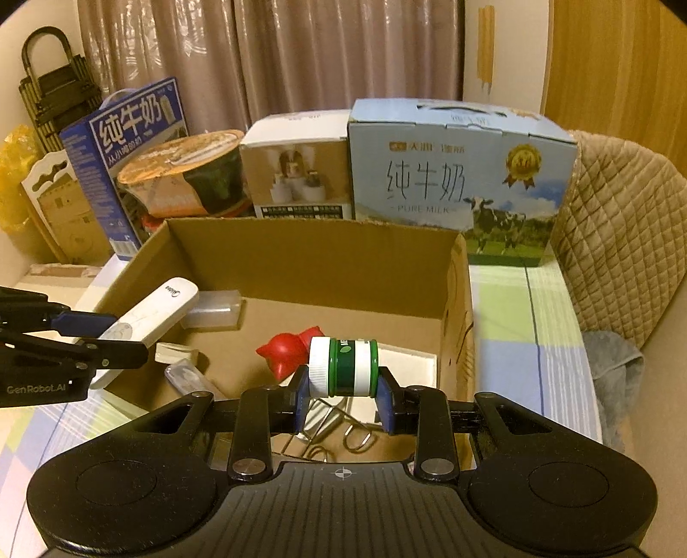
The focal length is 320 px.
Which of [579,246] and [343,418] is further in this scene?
[579,246]

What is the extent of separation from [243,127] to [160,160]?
1.042 meters

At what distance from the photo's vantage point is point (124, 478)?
44mm

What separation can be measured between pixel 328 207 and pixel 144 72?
1527mm

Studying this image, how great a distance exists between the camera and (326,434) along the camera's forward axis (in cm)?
28.2

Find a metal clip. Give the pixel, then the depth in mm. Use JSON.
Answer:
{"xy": [330, 410], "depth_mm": 276}

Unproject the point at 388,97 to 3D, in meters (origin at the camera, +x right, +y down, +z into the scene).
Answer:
(0.173, -0.773, 1.063)

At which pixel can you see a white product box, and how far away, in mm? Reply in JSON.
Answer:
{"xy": [296, 172], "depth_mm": 355}

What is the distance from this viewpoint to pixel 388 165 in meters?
0.330

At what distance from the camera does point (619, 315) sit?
0.495 meters

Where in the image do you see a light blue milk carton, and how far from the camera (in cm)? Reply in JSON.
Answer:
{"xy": [460, 180], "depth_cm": 33.0}

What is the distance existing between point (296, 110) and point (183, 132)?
823mm

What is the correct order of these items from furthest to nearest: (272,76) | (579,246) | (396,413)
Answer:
(272,76)
(579,246)
(396,413)

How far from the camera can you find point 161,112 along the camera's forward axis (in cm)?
42.6

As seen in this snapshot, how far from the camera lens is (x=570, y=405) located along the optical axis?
26.9 centimetres

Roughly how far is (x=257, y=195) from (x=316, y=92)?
3.475ft

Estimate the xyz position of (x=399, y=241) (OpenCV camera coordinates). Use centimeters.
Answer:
(5.2, -5.1, 29.2)

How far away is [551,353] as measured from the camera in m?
0.315

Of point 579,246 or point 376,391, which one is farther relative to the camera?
point 579,246

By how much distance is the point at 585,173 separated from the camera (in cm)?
35.4
